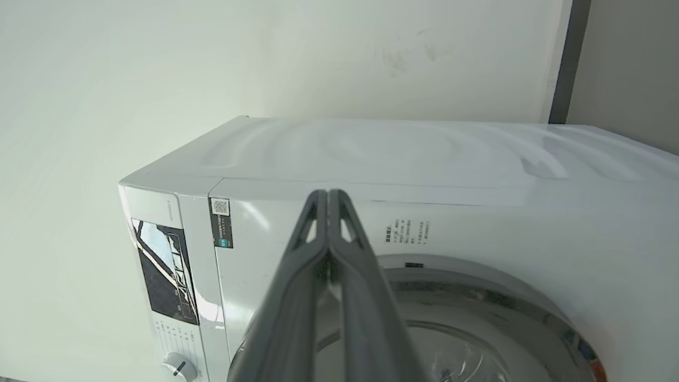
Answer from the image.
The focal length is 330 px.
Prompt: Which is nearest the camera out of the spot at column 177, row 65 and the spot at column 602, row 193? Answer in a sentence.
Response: Between the spot at column 602, row 193 and the spot at column 177, row 65, the nearer to the camera turns out to be the spot at column 602, row 193.

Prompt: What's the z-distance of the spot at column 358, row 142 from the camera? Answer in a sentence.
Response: As far as I can tell, the spot at column 358, row 142 is 626 mm from the camera.

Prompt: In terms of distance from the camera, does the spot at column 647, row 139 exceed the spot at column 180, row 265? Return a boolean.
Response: true

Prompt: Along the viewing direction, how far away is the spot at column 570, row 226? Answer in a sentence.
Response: Relative to the camera, the spot at column 570, row 226 sits at a depth of 366 mm.

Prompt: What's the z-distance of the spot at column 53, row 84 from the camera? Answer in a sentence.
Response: The spot at column 53, row 84 is at a depth of 957 mm.

